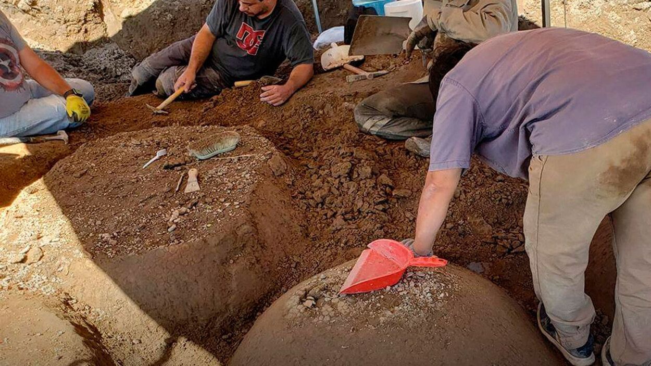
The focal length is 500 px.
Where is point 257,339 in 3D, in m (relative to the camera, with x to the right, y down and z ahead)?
(-0.22, 0.52, 1.67)

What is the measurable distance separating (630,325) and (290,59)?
114 inches

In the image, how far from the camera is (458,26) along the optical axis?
7.88ft

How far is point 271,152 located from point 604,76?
5.68ft

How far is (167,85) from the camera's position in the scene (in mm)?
4059

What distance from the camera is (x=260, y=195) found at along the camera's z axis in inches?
94.0

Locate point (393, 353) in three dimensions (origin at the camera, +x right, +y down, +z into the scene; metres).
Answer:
(0.20, 0.49, 1.44)

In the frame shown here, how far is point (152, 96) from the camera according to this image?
4223mm

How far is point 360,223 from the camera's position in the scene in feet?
7.87

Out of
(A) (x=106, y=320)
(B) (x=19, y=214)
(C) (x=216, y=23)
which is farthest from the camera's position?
(C) (x=216, y=23)

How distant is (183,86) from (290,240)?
205 centimetres

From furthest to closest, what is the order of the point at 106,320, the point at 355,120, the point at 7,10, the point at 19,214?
the point at 7,10 > the point at 355,120 > the point at 19,214 > the point at 106,320

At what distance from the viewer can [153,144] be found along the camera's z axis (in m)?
2.82

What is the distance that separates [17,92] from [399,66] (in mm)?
2553

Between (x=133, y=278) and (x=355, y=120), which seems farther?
(x=355, y=120)

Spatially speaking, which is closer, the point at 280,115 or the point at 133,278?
the point at 133,278

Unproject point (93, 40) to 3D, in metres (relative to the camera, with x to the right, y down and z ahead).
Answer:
(-2.49, -1.53, 5.42)

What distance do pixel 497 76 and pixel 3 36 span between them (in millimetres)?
3068

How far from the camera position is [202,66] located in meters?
3.98

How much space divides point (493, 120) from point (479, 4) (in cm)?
124

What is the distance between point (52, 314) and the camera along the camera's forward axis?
1861 millimetres

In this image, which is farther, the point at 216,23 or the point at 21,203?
the point at 216,23

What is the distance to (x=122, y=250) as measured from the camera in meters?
2.11
